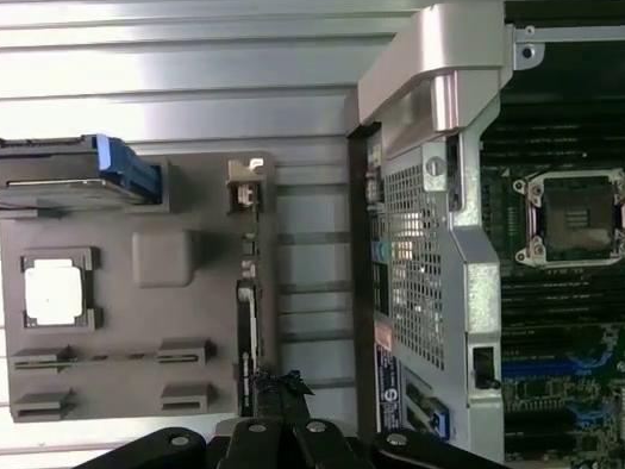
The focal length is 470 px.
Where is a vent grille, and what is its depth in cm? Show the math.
Pixel: (413, 206)
Opposite edges: (415, 166), (415, 352)
Apparent size = 352 − 166 = 186 px
Physical size ≈ 11.2 cm
Distance from the camera = focal length × physical size ÷ apparent size = 470 × 11.2 ÷ 186 = 28.3 cm
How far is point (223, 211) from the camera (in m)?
0.373
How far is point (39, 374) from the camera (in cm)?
36.7
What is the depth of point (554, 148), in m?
0.365
